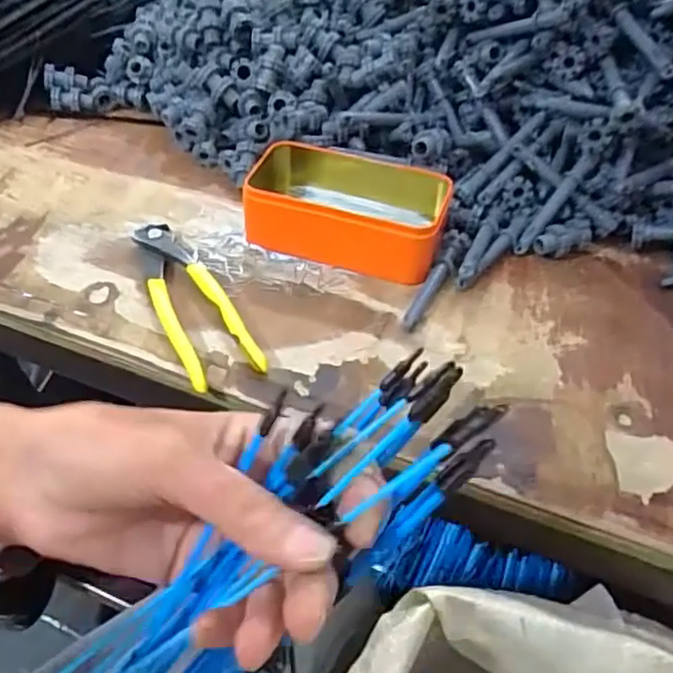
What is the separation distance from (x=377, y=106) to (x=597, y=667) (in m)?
0.42

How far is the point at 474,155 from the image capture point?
1.748ft

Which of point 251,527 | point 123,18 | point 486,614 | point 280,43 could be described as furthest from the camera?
point 123,18

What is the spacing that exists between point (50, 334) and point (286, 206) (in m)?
0.19

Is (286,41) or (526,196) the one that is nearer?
(526,196)

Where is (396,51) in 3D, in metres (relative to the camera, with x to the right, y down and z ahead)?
(0.047, -0.232, 0.553)

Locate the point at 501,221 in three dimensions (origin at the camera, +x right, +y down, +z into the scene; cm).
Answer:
(12.4, -8.7, 51.7)

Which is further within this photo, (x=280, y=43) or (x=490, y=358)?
(x=280, y=43)

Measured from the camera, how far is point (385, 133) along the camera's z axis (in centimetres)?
54.3

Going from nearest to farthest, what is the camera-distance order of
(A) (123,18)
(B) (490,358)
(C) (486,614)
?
(C) (486,614) → (B) (490,358) → (A) (123,18)

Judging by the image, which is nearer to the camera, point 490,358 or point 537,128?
point 490,358

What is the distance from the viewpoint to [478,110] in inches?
21.31

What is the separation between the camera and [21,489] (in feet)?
0.76

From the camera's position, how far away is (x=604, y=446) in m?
0.40

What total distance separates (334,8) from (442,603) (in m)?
0.51

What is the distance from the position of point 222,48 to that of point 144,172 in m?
0.13

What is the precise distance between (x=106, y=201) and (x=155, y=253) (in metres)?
0.08

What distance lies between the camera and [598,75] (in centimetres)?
51.8

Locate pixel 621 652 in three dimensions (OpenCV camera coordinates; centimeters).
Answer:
(14.6, 16.3, 34.5)

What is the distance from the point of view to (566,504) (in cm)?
36.9

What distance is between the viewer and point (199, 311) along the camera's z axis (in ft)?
1.49

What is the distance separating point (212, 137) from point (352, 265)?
0.663 ft

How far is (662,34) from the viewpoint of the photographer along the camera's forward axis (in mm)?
506
